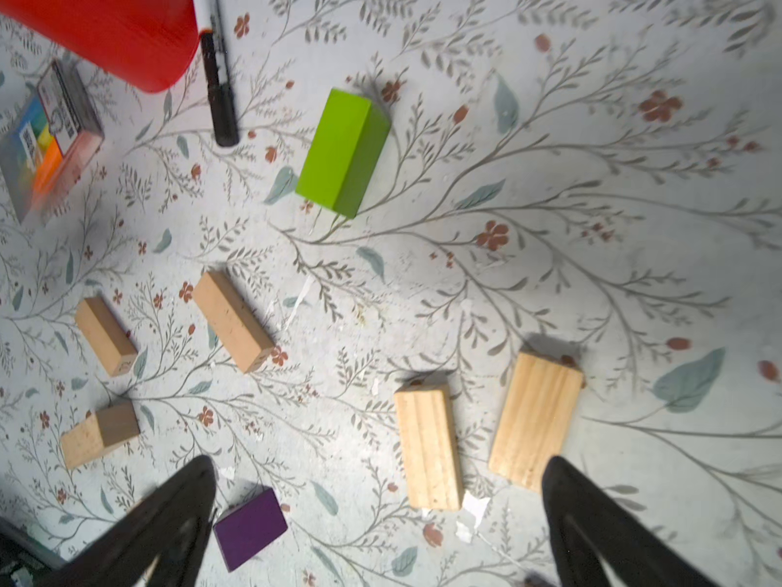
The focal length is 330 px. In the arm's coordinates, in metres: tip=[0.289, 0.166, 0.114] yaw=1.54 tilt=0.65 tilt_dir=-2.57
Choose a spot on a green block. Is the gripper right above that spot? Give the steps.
Green block: at (352, 131)
Going straight down, the gripper lands at: (442, 395)
Gap right in the image ≈ -0.044 m
Gap up in the image ≈ 0.137 m
Image right, in the arm's axes = (cos(yaw), sin(yaw)) = (cos(1.54), sin(1.54)) = (0.031, 1.000)
Image up, in the arm's axes = (-sin(yaw), cos(yaw)) = (-1.000, 0.031)
Move = gap right × image right + gap up × image up = -0.044 × (0.031, 1.000) + 0.137 × (-1.000, 0.031) = (-0.138, -0.040) m
Goal = tip + move = (0.289, 0.166) + (-0.138, -0.040) = (0.151, 0.126) m
Distance to move = √((-0.138)² + (-0.040)²) = 0.144 m
Lined up (within 0.02 m)? 0.144 ≥ 0.02, so no
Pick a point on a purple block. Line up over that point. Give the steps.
Purple block: at (251, 524)
Going straight down, the gripper lands at: (442, 395)
Gap right in the image ≈ -0.134 m
Gap up in the image ≈ -0.095 m
Image right, in the arm's axes = (cos(yaw), sin(yaw)) = (cos(1.54), sin(1.54)) = (0.031, 1.000)
Image up, in the arm's axes = (-sin(yaw), cos(yaw)) = (-1.000, 0.031)
Move = gap right × image right + gap up × image up = -0.134 × (0.031, 1.000) + (-0.095) × (-1.000, 0.031) = (0.091, -0.137) m
Goal = tip + move = (0.289, 0.166) + (0.091, -0.137) = (0.380, 0.029) m
Distance to move = √(0.091² + (-0.137)²) = 0.164 m
Lined up to begin with (within 0.02 m)? 0.164 ≥ 0.02, so no
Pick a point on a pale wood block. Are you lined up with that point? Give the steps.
Pale wood block: at (544, 384)
Going straight down, the gripper lands at: (442, 395)
Gap right in the image ≈ 0.050 m
Gap up in the image ≈ 0.010 m
Image right, in the arm's axes = (cos(yaw), sin(yaw)) = (cos(1.54), sin(1.54)) = (0.031, 1.000)
Image up, in the arm's axes = (-sin(yaw), cos(yaw)) = (-1.000, 0.031)
Move = gap right × image right + gap up × image up = 0.050 × (0.031, 1.000) + 0.010 × (-1.000, 0.031) = (-0.008, 0.050) m
Goal = tip + move = (0.289, 0.166) + (-0.008, 0.050) = (0.281, 0.216) m
Distance to move = √((-0.008)² + 0.050²) = 0.051 m
Lined up (within 0.02 m)? 0.051 ≥ 0.02, so no
